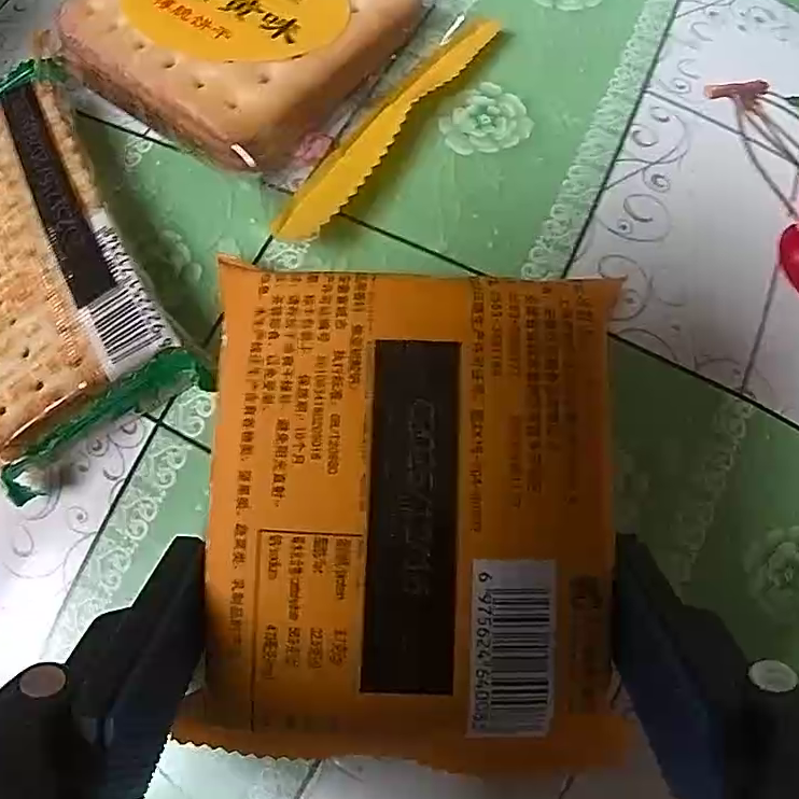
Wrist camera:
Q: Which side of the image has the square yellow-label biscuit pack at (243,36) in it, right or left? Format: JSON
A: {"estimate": "left"}
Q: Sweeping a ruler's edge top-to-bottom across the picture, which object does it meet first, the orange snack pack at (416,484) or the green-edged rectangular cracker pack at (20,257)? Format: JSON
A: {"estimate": "the green-edged rectangular cracker pack"}
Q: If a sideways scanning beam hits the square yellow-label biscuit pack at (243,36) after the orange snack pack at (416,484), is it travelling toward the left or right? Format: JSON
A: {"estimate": "left"}
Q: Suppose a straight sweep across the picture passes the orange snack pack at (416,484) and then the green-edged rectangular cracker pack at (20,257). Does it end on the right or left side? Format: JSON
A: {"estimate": "left"}
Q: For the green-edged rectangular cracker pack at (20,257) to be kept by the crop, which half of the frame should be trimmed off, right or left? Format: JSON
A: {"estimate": "right"}
